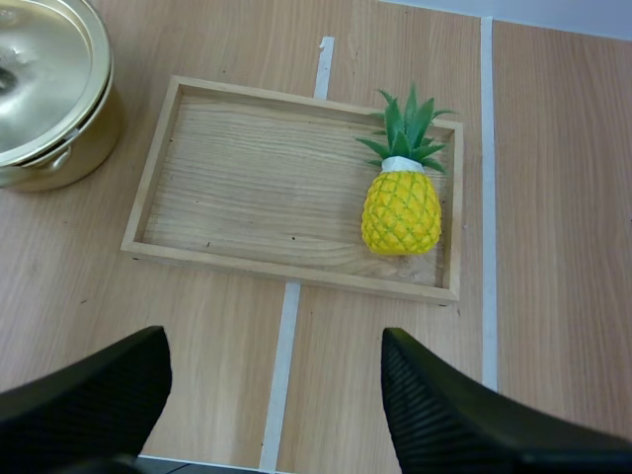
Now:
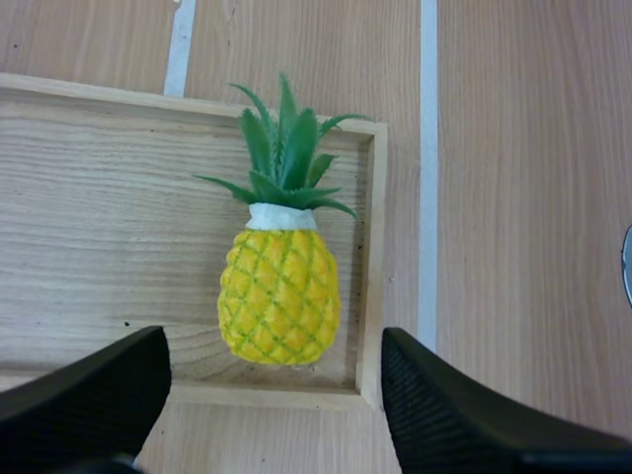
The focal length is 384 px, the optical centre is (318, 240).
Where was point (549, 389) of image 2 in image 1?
[580, 311]
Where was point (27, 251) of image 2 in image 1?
[232, 189]
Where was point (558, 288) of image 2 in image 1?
[584, 242]
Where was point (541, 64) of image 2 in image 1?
[566, 93]
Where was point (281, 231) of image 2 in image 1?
[408, 171]
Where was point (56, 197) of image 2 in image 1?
[250, 158]
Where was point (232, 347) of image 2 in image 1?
[376, 239]
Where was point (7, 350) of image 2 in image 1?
[220, 248]
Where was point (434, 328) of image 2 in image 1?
[494, 262]
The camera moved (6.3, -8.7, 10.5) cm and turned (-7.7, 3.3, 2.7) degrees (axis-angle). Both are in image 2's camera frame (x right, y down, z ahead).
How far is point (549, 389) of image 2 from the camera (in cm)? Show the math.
Same point in image 1: (580, 311)
Lens distortion: small
Without the rotation = (580, 311) rotated by (7.7, -3.3, -2.7) degrees = (547, 246)
Shift in y = 246 − 389 = -143 px
Pixels from centre = 246 − 240 = 6 px
Depth = (focal length × move down − pixels from centre × move ahead) ÷ shift = (384 × (-8.7) − 6 × 10.5) ÷ (-143) = (-3340.8 − 63) ÷ (-143) = -3403.8 ÷ (-143) = 23.8 cm
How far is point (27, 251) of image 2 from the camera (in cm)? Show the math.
Same point in image 1: (232, 189)
Lens distortion: small
Without the rotation = (232, 189) rotated by (7.7, -3.3, -2.7) degrees = (202, 139)
Shift in x = 202 − 27 = 175 px
Pixels from centre = 202 − 318 = -116 px
Depth = (focal length × move right − pixels from centre × move ahead) ÷ shift = (384 × 6.3 − (-116) × 10.5) ÷ 175 = (2419.2 − (-1218)) ÷ 175 = 3637.2 ÷ 175 = 20.8 cm
